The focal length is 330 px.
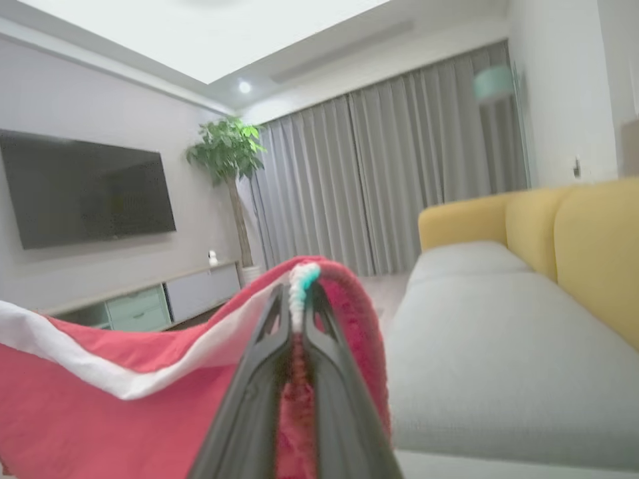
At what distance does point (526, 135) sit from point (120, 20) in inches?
131.92

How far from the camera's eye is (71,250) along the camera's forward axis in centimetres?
210.9

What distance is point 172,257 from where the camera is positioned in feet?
9.545

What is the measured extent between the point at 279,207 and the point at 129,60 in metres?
2.176

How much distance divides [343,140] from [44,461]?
3.955 m

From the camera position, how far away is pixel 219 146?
3.289m

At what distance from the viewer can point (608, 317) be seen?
2.892ft

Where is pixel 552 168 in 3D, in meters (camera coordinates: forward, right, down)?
(2.419, 1.621, -0.491)

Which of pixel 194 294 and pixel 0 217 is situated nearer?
pixel 0 217

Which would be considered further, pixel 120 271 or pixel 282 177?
pixel 282 177

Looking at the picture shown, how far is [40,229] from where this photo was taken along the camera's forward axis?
1.893 metres

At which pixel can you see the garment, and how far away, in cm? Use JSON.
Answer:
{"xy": [88, 393], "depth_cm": 15.1}

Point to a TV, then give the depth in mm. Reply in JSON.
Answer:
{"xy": [84, 185], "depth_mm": 2199}

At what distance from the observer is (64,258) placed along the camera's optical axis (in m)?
2.051

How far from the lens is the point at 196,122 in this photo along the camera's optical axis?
11.530ft

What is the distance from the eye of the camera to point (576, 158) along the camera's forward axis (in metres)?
1.926

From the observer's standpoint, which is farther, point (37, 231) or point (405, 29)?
point (405, 29)

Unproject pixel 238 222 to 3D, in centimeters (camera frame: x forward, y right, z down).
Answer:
(364.0, -90.9, -18.9)

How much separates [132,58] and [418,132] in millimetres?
2760
